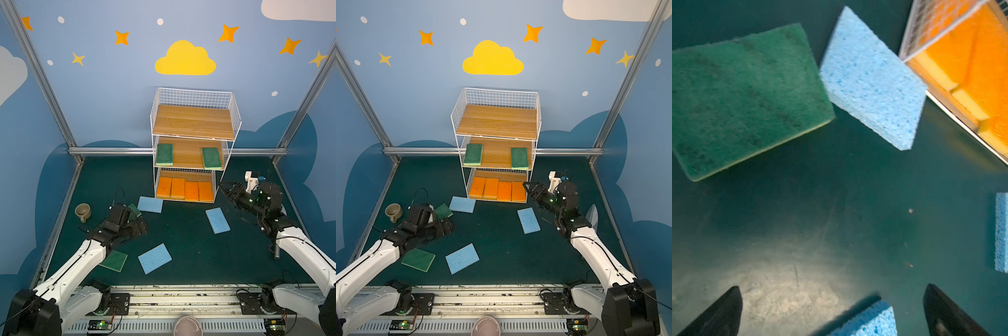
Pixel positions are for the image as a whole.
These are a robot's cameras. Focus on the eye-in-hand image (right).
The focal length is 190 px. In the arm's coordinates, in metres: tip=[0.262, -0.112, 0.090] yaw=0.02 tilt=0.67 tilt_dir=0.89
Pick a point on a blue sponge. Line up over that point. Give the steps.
Blue sponge: pixel (869, 320)
Where the gripper would land: (793, 243)
Offset right in the image: about 0.071 m
Offset up in the image: about -0.075 m
Image right, in the arm's axes = (cos(yaw), sin(yaw)) = (cos(0.02), sin(0.02)) = (1.000, 0.020)
Image up, in the arm's axes = (-sin(yaw), cos(yaw)) = (-0.020, 1.000)
Move = offset right * image right + offset up * image up = 0.071 * (1.000, 0.020) + (-0.075) * (-0.020, 1.000) = (0.072, -0.074) m
Target = tip + move = (0.262, -0.112) + (0.072, -0.074) = (0.334, -0.186) m
Distance to move = sqrt(0.072^2 + (-0.074)^2) = 0.103 m
Lined up before the move (within 0.02 m)? 0.103 >= 0.02, so no
